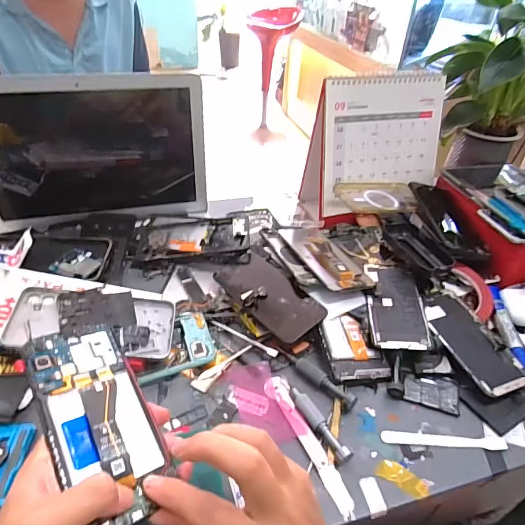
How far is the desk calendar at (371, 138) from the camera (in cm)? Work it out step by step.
Edge pixels: (350, 77), (350, 221)
Real size ≈ 23.6 cm
Size in the image = 221 − 77 = 144 px
Focal length ≈ 400 px
Distance = focal length × real size / size in the image = 400 × 23.6 / 144 = 65.6 cm
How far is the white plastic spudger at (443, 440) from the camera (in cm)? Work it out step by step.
Edge pixels: (380, 436), (506, 444)
Real size ≈ 12.4 cm
Size in the image = √((506 − 380)² + (444 − 436)²) = 126 px
Distance = focal length × real size / size in the image = 400 × 12.4 / 126 = 39.4 cm
